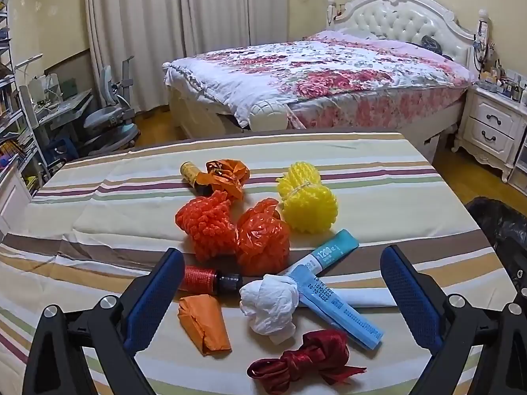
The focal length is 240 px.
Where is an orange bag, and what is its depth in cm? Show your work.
Position in the image: (263, 236)
Endpoints: (238, 236), (288, 236)
Size in pixels = 288 - 238 = 50 px
Actual size ≈ 4.2 cm
Distance = focal length * actual size / size in pixels = 240 * 4.2 / 50 = 20.2 cm
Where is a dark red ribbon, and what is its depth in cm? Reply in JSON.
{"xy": [322, 353], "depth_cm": 12.9}
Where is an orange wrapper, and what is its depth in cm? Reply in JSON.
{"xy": [200, 314], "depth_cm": 16.1}
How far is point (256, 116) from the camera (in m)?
0.54
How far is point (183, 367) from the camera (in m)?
0.13
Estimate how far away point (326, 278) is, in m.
0.20
